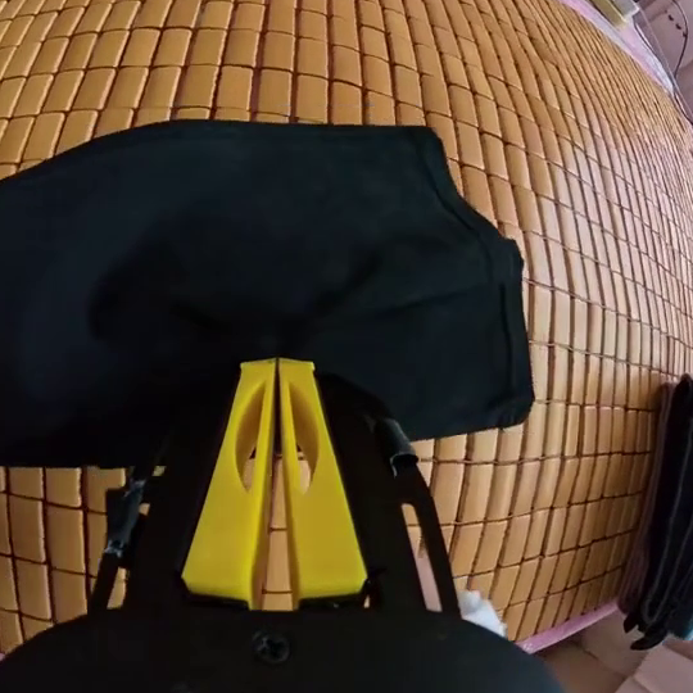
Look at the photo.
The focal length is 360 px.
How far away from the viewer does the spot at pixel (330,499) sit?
Somewhere near 72 millimeters.
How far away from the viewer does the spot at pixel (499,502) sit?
Somewhere near 230 millimeters.
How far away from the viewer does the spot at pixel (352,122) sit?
Somewhere near 217 millimeters.
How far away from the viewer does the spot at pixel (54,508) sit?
Somewhere near 139 millimeters.
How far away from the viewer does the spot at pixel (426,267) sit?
Somewhere near 212 millimeters.
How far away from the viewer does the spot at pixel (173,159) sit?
Somewhere near 174 millimeters.
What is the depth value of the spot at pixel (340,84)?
About 218 millimeters.
